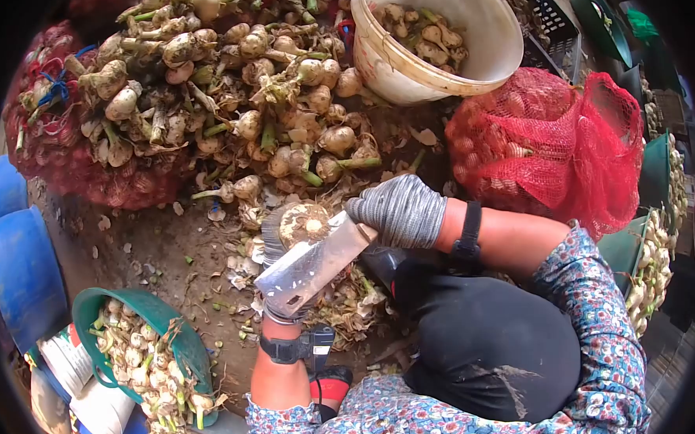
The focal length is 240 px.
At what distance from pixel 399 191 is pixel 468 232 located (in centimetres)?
9.7

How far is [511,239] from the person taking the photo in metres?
0.242

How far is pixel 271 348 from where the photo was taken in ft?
0.856

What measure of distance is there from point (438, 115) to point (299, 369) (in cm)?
55.3

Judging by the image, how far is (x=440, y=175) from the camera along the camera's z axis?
1.691 ft

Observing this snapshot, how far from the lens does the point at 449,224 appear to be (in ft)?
0.899

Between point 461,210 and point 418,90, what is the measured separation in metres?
0.199

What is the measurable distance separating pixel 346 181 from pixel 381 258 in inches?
6.73

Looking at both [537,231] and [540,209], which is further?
[540,209]

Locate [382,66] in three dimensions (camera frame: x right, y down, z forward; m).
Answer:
(0.050, -0.221, 0.300)

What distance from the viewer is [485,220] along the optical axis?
0.261m

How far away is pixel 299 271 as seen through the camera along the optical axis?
0.811 feet

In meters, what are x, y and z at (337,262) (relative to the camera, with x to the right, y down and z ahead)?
(-0.011, 0.051, 0.266)

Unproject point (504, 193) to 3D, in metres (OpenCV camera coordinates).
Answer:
(0.254, -0.041, 0.330)

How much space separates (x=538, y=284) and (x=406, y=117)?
408 millimetres

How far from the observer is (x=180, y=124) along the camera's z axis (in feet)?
0.935

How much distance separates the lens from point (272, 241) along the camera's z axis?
0.272 m

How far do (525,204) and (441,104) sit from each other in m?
0.286

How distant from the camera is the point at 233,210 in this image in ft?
1.575
